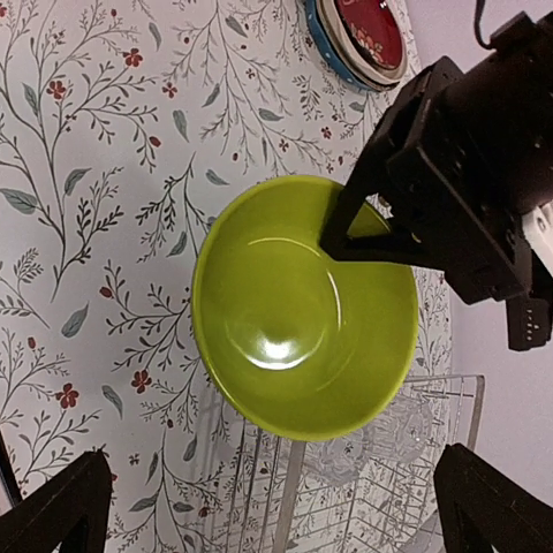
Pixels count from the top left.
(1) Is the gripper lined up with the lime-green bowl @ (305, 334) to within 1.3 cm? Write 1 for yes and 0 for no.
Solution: 0
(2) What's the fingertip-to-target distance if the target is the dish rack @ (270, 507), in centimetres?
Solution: 35.8 cm
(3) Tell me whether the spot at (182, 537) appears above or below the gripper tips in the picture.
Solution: below
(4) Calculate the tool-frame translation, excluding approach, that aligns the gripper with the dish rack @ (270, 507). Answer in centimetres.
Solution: right by 0.2 cm and down by 31.2 cm
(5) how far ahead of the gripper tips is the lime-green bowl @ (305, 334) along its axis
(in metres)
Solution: 0.106 m
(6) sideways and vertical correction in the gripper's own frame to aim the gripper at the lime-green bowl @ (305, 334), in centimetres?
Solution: right by 1.9 cm and down by 2.6 cm
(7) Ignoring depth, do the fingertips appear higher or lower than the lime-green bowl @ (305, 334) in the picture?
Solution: lower
